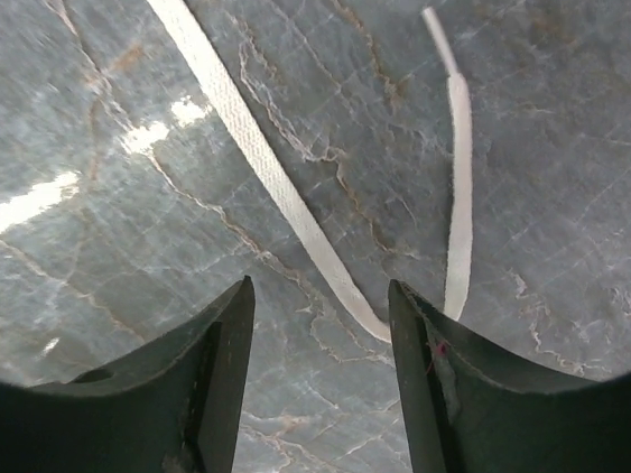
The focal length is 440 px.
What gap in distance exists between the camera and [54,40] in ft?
0.383

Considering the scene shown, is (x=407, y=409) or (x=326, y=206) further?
(x=326, y=206)

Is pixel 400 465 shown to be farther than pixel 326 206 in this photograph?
Yes

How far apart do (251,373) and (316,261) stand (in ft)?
0.225

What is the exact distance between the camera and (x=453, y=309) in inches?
6.61

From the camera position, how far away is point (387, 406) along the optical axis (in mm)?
204

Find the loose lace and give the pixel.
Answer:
(256, 151)

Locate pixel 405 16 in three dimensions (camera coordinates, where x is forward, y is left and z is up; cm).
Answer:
(11.1, -2.3, 5.7)

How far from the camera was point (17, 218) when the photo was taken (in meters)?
0.149

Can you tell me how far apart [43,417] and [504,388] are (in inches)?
2.19

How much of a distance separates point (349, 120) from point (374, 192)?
0.025 m

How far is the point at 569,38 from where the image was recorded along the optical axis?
0.113m

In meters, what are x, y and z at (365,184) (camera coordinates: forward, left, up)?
(0.139, -0.016, 0.017)

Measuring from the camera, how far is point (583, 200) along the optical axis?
0.460 ft

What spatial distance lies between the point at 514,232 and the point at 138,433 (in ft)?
0.431

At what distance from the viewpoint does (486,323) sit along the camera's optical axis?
17.2 cm

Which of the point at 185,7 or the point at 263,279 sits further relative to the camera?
the point at 263,279

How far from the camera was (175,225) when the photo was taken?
149 mm
